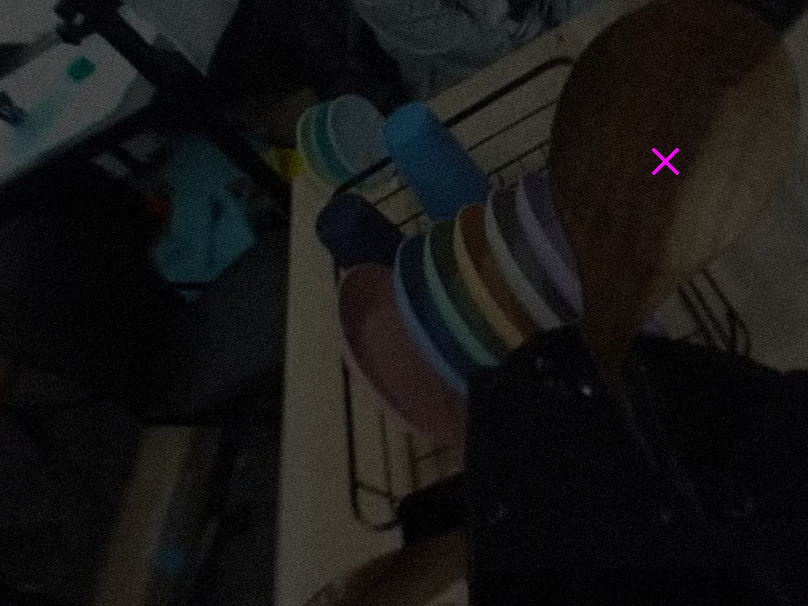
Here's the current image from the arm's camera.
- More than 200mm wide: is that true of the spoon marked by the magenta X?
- no
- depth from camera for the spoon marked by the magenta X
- 177mm
